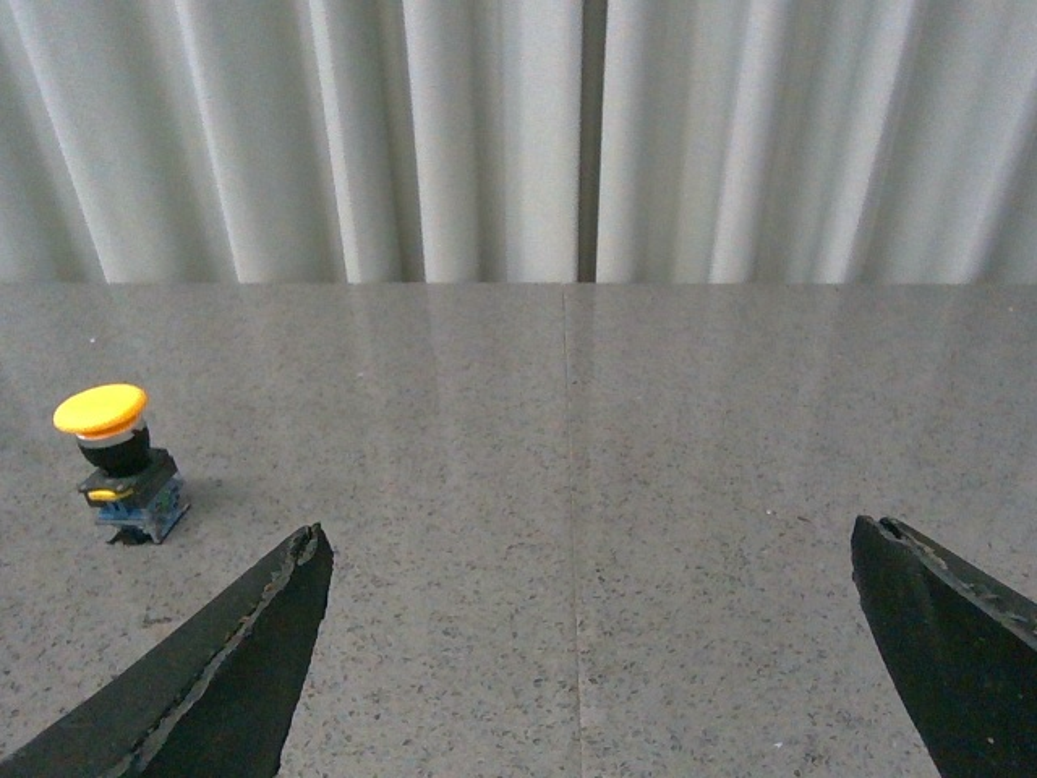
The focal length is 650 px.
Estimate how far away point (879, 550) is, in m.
0.09
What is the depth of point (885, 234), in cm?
66.3
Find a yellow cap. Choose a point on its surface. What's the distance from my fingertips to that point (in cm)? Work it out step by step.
Where the fingertips would meet: pixel (569, 541), depth ≈ 10.0 cm
Yellow cap: pixel (99, 412), depth ≈ 29.8 cm
Ahead = object depth − fingertip depth = 29.8 − 10.0 = 19.8 cm
Right of the fingertips ≈ -20.3 cm
Down from the fingertips ≈ -1.5 cm
Straight-line distance = √(ahead² + right² + down²) = √(19.8² + (-20.3)² + (-1.5)²) = 28.4 cm
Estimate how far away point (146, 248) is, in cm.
67.0
